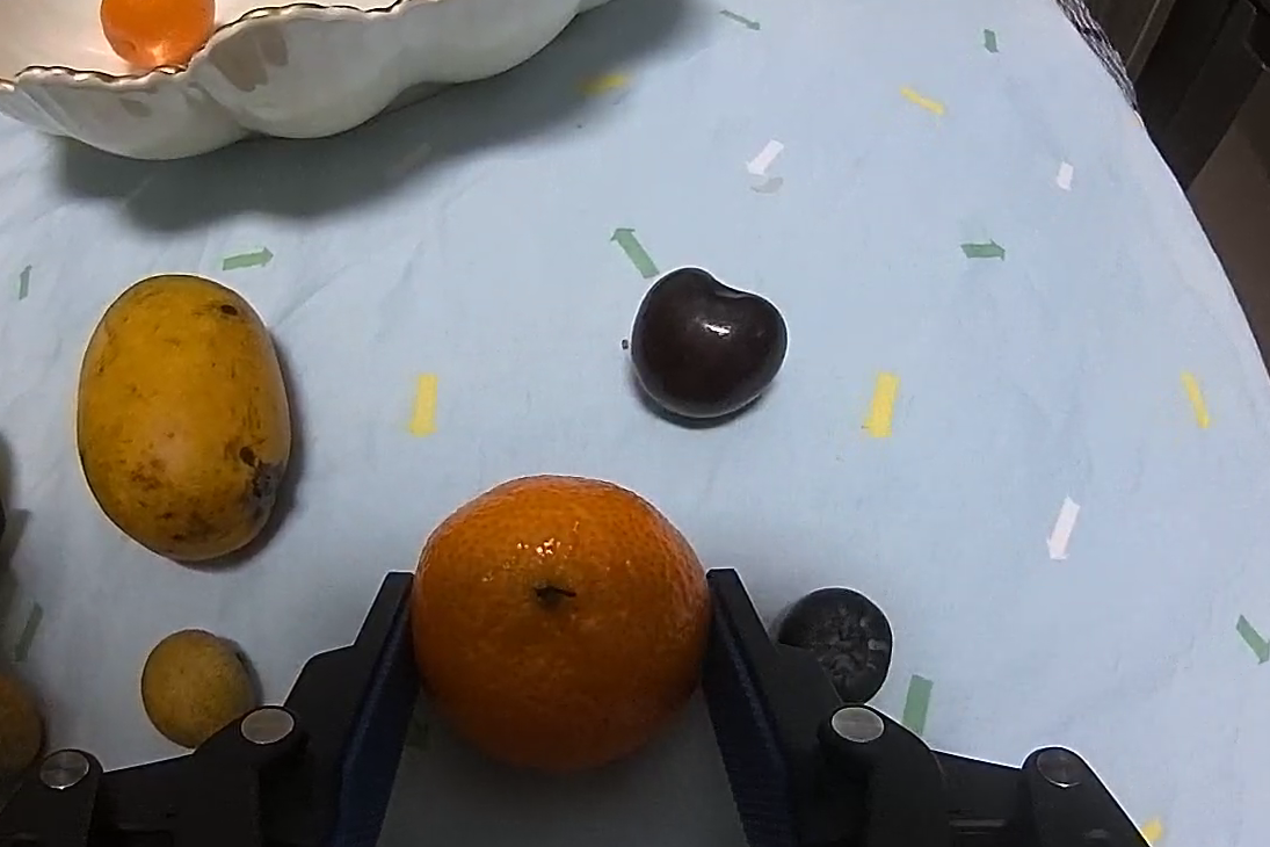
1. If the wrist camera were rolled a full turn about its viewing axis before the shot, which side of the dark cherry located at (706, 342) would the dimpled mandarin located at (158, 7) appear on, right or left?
Left.
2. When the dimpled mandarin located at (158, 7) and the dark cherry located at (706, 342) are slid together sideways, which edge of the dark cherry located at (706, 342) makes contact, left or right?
Left.
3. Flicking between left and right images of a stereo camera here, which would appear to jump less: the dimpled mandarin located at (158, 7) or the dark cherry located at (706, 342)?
The dimpled mandarin.
